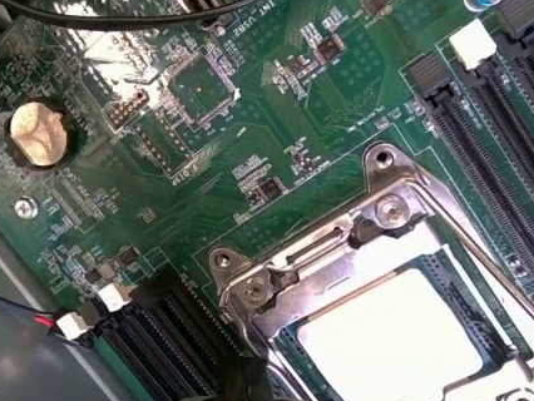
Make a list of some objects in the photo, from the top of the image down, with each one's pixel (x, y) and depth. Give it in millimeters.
1. white connector: [473, 44]; 105 mm
2. silver screw: [25, 208]; 169 mm
3. silver screw: [392, 211]; 134 mm
4. white connector: [115, 296]; 151 mm
5. white connector: [73, 326]; 160 mm

